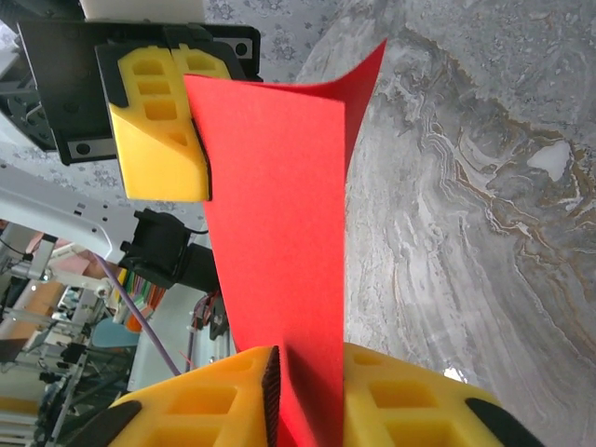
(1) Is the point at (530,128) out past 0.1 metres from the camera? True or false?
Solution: true
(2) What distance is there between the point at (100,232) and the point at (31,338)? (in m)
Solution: 3.665 metres
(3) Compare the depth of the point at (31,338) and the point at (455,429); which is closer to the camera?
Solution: the point at (455,429)
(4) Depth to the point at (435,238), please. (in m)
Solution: 0.224 metres
